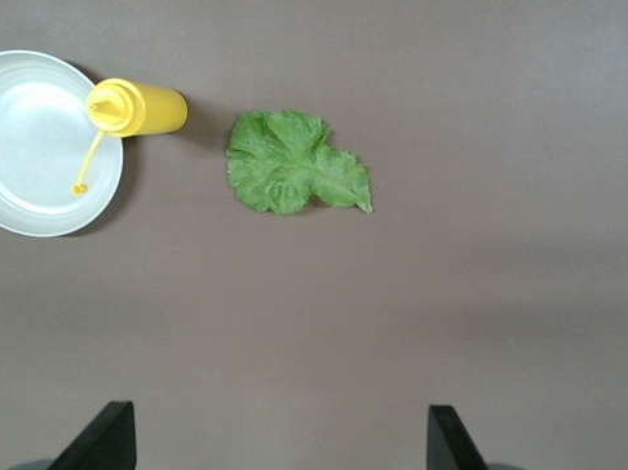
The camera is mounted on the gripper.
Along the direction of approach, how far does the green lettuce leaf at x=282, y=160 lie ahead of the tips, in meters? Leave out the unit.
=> 0.393
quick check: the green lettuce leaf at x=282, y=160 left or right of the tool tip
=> left
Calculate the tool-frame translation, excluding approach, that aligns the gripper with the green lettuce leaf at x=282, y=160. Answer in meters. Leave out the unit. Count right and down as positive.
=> [-0.025, -0.095]
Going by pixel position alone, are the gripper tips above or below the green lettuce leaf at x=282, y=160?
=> below
